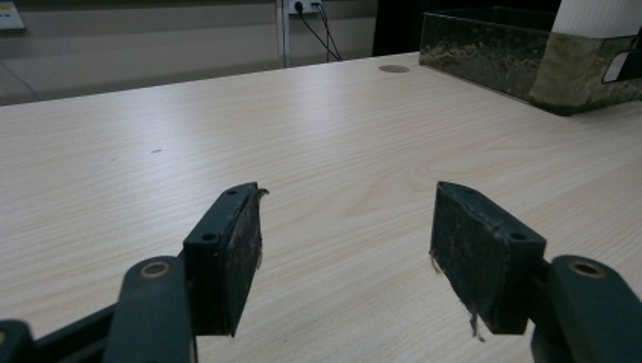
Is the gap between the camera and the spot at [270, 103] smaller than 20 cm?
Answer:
No
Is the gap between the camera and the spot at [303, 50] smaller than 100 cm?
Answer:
No
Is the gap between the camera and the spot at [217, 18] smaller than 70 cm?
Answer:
No
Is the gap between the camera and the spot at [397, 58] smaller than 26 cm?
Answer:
No
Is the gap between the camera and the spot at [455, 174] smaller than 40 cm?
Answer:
Yes
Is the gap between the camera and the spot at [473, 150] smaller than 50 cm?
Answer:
Yes
